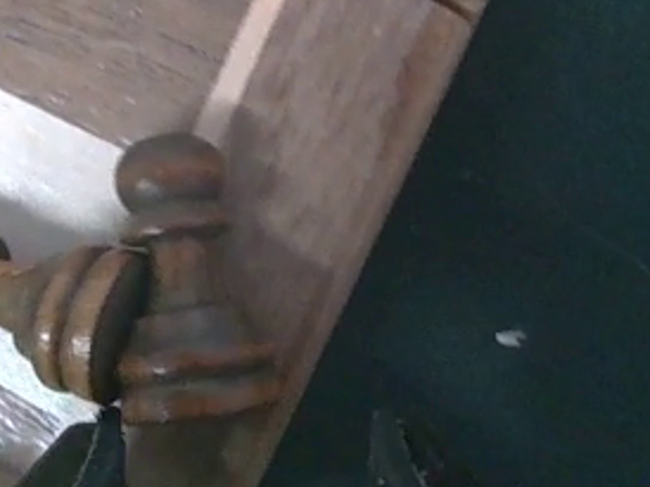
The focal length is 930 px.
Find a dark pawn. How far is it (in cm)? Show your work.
Position in the image: (195, 362)
Opposite edges: (174, 133), (202, 417)
Apparent size = sqrt((202 - 174)^2 + (417 - 133)^2) = 285 px
Actual size: about 2.8 cm
Distance from the camera = focal length * actual size / apparent size = 930 * 2.8 / 285 = 9.1 cm
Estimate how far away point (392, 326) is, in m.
0.120
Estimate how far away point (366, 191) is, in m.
0.096
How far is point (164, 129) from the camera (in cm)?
10.1
